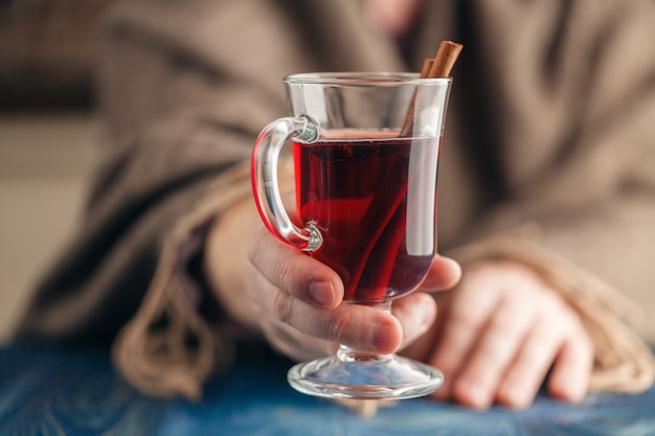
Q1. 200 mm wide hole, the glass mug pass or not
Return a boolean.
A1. True

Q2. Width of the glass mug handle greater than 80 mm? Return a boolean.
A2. False

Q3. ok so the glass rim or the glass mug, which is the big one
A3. The glass mug

